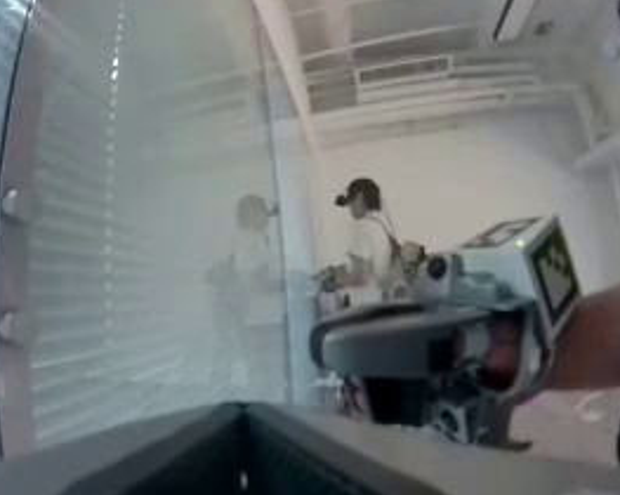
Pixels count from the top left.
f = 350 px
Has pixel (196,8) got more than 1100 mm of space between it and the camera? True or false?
false
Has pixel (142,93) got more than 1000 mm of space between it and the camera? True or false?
false
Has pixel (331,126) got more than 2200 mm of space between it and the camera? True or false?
true
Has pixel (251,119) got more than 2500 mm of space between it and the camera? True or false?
false
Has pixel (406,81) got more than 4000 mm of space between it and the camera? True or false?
false
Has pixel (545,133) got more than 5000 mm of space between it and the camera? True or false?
false
